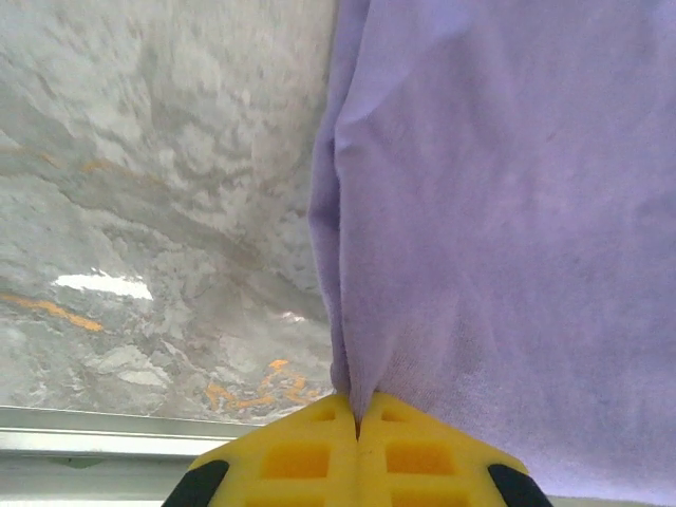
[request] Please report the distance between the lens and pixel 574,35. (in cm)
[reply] around 13.0 cm
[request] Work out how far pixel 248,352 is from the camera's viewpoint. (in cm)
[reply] around 13.2 cm
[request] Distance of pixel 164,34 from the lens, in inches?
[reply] around 4.0 in
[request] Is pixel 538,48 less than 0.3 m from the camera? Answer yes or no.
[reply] yes
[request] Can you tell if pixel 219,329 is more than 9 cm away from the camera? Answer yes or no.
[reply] yes
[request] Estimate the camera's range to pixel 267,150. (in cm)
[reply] around 11.6 cm
